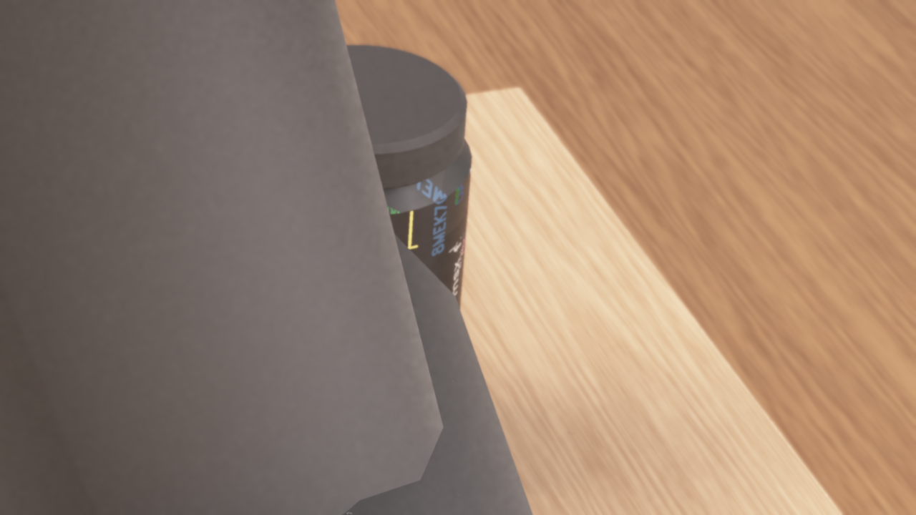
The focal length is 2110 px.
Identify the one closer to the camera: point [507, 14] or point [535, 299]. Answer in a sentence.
Point [535, 299] is closest.

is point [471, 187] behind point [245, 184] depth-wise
yes

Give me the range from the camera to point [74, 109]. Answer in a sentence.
It's roughly 28.4 cm from the lens.

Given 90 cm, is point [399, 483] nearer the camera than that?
yes

